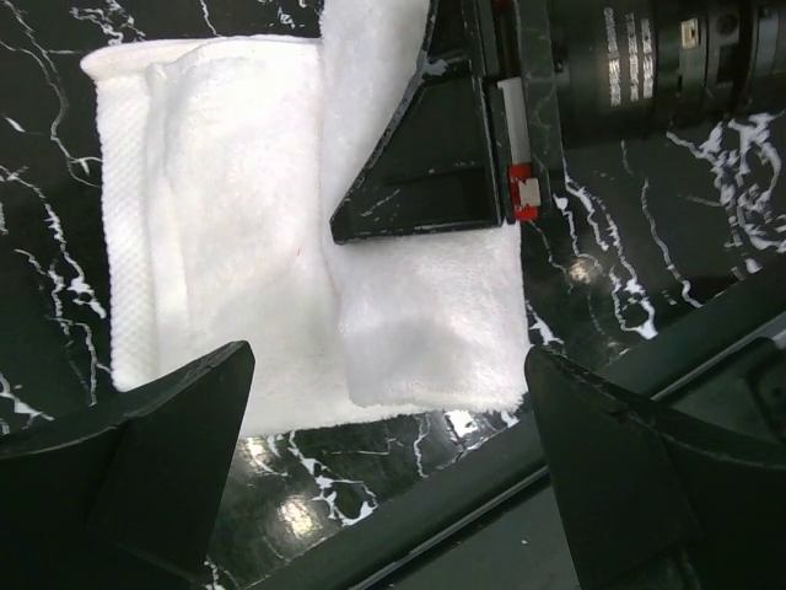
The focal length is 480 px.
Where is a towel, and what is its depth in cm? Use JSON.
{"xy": [238, 138], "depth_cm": 24.1}
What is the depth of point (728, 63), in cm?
15.0
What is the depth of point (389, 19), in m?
0.21
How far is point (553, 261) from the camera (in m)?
0.29
